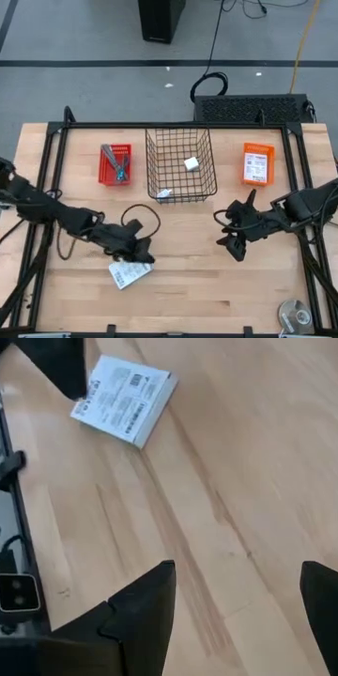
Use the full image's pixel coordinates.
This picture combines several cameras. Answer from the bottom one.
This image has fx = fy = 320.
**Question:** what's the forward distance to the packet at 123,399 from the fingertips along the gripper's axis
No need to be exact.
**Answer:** About 0.28 m, forward only.

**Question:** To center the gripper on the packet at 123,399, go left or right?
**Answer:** Left, no doubt.

